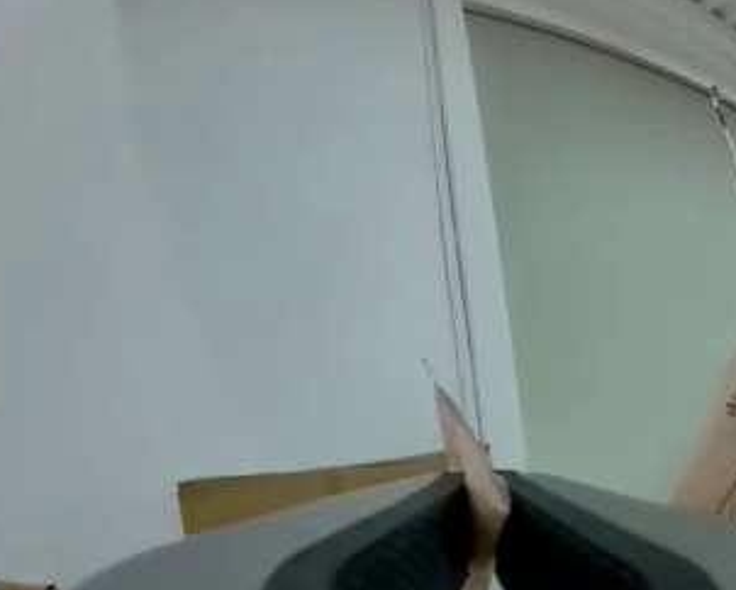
I'm checking: the spot at x=612, y=520 further than 10 cm from the camera? Reply YES or NO.
NO

I'm checking: the spot at x=322, y=54 further than 49 cm from the camera? Reply YES or NO.
YES

I'm checking: the spot at x=627, y=167 further than 77 cm from the camera? Reply YES or NO.
YES

I'm checking: the spot at x=678, y=25 further than 80 cm from the camera? Reply YES or NO.
YES

I'm checking: the spot at x=503, y=125 further than 80 cm from the camera? Reply YES or NO.
YES

I'm checking: the spot at x=176, y=330 further than 30 cm from the camera? Reply YES or NO.
YES

Camera-to-spot at x=725, y=152 range in cm? Reply in plain English.
From the lens, the spot at x=725, y=152 is about 128.7 cm away.

